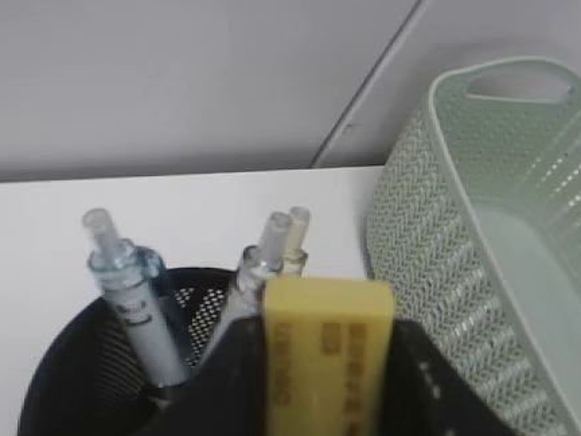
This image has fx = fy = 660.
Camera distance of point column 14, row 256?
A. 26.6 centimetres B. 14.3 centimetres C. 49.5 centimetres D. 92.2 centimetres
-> A
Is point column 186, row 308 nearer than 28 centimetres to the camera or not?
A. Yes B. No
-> A
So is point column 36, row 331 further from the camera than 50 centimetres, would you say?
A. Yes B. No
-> B
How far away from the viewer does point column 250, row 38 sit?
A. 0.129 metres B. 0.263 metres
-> B
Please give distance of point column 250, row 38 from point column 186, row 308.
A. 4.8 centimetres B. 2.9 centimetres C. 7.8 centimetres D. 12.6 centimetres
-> D
